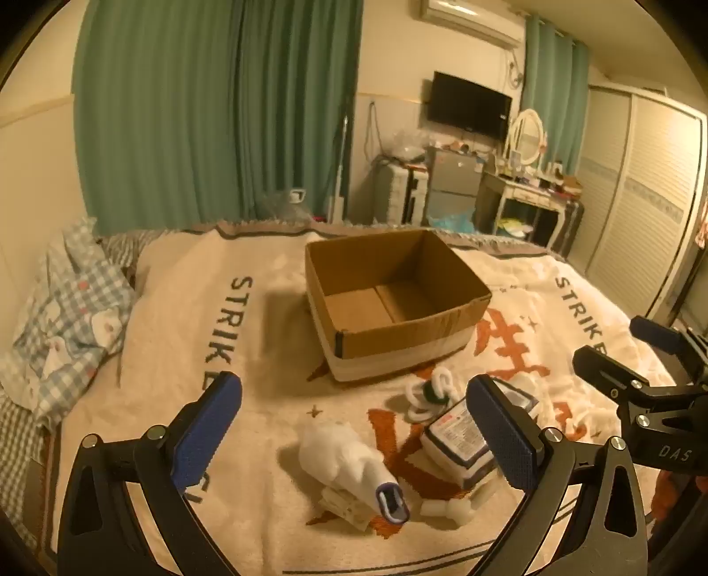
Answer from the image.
Which one is closer up, pixel column 532, row 285 or pixel column 392, row 159?
Pixel column 532, row 285.
Checking: how far is pixel column 519, row 139 from my camera right now?
174 centimeters.
Report the depth value at pixel column 344, row 203.
217 centimeters.
Which sits closer to the camera, pixel column 513, row 135 or pixel column 576, row 302, in this frame?
Pixel column 576, row 302.
Where along the depth axis is pixel column 327, row 96, counting from the camera?
168 centimeters.
Let me check the distance from pixel column 532, row 285 to pixel column 513, row 135.
204 centimeters.
Estimate the true distance between pixel column 327, row 96 and pixel column 576, row 302.
210 centimeters.
